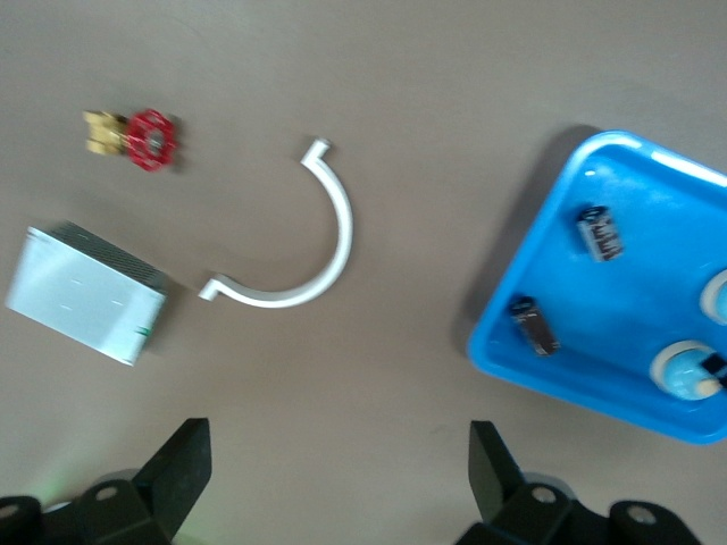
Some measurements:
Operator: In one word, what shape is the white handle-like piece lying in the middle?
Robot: Curved
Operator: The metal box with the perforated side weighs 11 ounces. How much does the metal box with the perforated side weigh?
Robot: 11 ounces
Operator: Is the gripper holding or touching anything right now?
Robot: No, nothing
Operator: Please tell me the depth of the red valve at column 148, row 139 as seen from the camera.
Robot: about 0.371 meters
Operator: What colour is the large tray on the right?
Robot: Bright blue
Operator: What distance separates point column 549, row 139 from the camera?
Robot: about 0.406 meters
